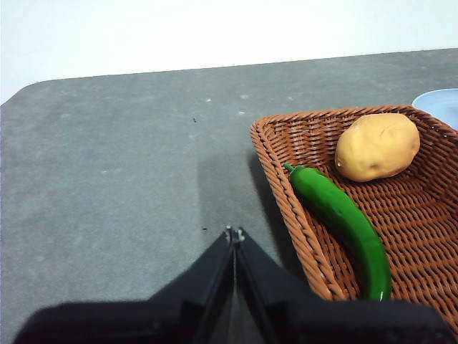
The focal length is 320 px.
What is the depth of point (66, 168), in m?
0.400
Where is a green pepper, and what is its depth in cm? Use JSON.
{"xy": [326, 201], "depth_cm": 27.2}
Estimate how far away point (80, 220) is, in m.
0.319
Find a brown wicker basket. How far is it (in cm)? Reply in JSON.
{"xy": [411, 207], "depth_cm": 30.1}
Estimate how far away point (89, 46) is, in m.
0.690
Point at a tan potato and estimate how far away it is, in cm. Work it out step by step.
Location: (379, 146)
Endpoints: (336, 153), (419, 138)
Size in the image = √((419 - 336)² + (153 - 138)²) = 84 px
Real size ≈ 8.2 cm
Depth = focal length · real size / size in the image = 320 · 8.2 / 84 = 31.2 cm
